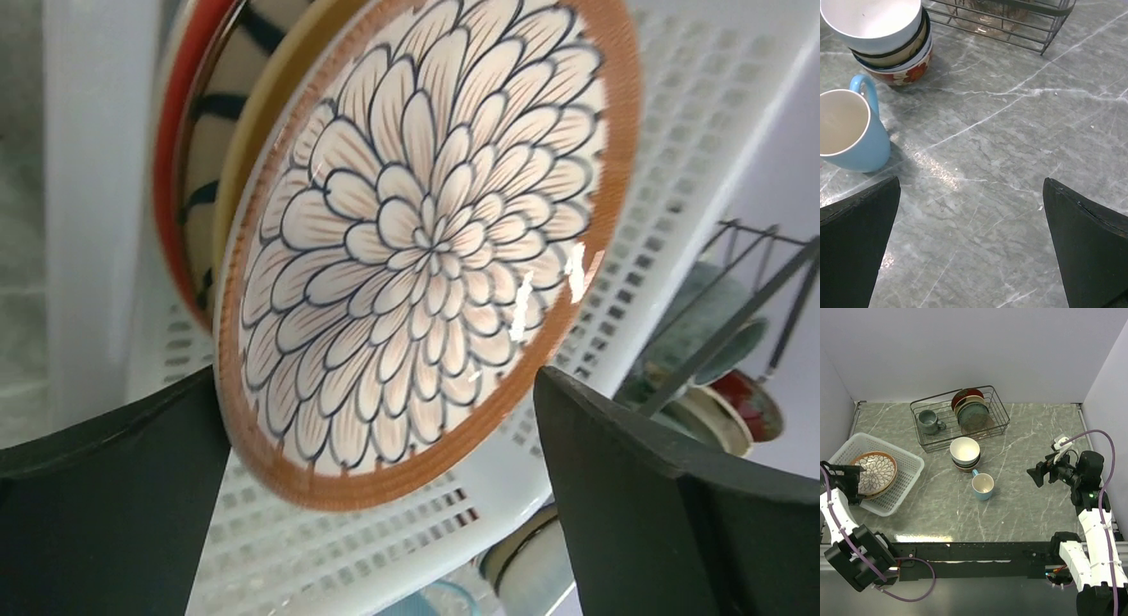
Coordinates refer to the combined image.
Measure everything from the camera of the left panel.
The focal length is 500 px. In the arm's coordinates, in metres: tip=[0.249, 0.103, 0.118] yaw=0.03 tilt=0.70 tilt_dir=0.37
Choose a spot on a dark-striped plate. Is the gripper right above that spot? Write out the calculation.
Dark-striped plate: at (211, 154)
Spot straight below the gripper: (367, 349)
Offset right in the image: about -0.018 m
Offset up in the image: about 0.052 m
Image right, in the arm's axes = (cos(yaw), sin(yaw)) = (cos(0.03), sin(0.03)) = (1.000, 0.030)
Image up, in the arm's axes = (-sin(yaw), cos(yaw)) = (-0.030, 1.000)
Move = offset right * image right + offset up * image up = -0.018 * (1.000, 0.030) + 0.052 * (-0.030, 1.000) = (-0.020, 0.051) m
New position = tip + move = (0.249, 0.103) + (-0.020, 0.051) = (0.229, 0.154) m
Length of the move = sqrt((-0.020)^2 + 0.051^2) = 0.055 m
Lined up (within 0.02 m)? 0.055 >= 0.02, so no
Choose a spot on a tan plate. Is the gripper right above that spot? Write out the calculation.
Tan plate: at (260, 138)
Spot straight below the gripper: (367, 349)
Offset right in the image: about -0.015 m
Offset up in the image: about 0.064 m
Image right, in the arm's axes = (cos(yaw), sin(yaw)) = (cos(0.03), sin(0.03)) = (1.000, 0.030)
Image up, in the arm's axes = (-sin(yaw), cos(yaw)) = (-0.030, 1.000)
Move = offset right * image right + offset up * image up = -0.015 * (1.000, 0.030) + 0.064 * (-0.030, 1.000) = (-0.017, 0.064) m
New position = tip + move = (0.249, 0.103) + (-0.017, 0.064) = (0.232, 0.167) m
Length of the move = sqrt((-0.017)^2 + 0.064^2) = 0.066 m
Lined up (within 0.02 m)? 0.066 >= 0.02, so no
